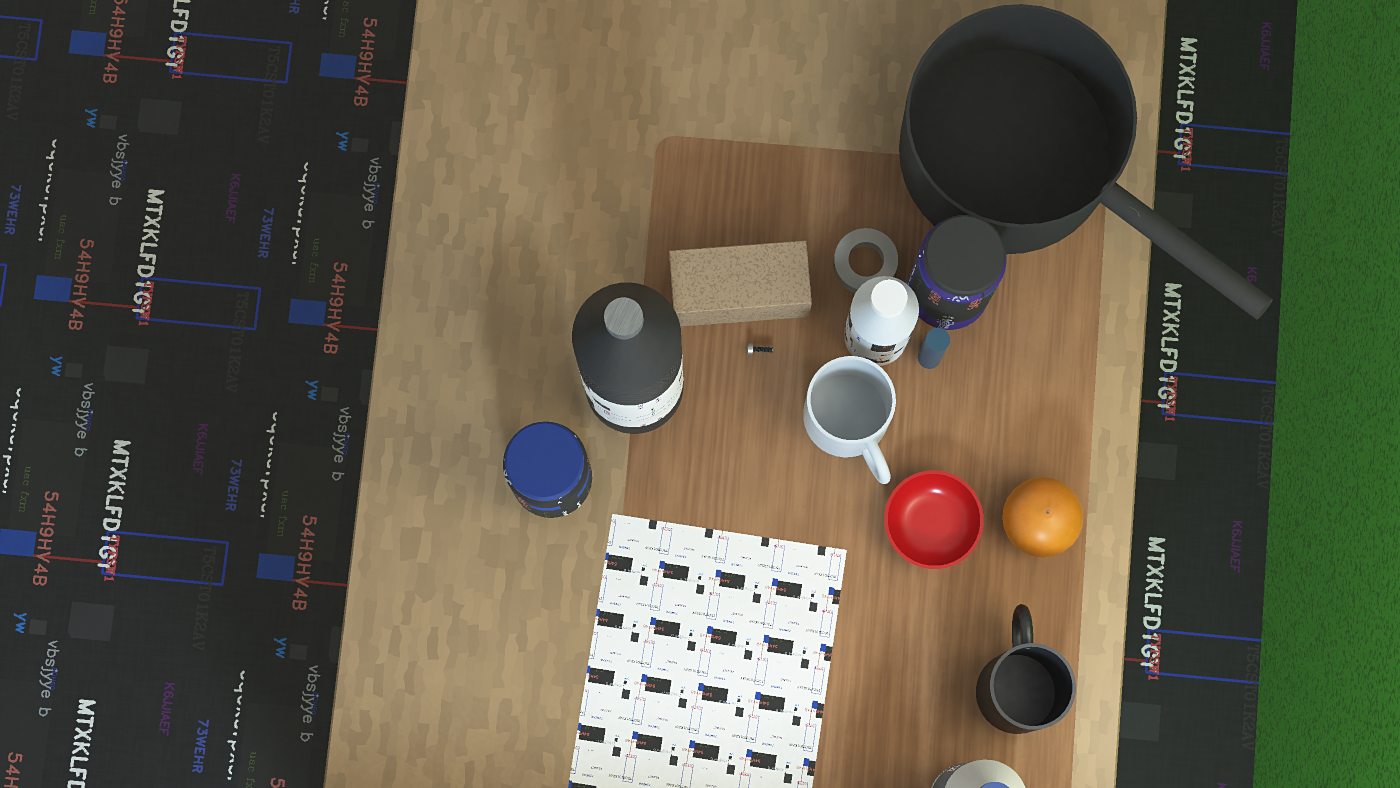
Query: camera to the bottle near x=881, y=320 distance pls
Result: 2.09 m
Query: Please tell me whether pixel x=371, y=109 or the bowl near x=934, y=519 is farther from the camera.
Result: pixel x=371, y=109
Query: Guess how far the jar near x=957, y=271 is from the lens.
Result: 2.09 m
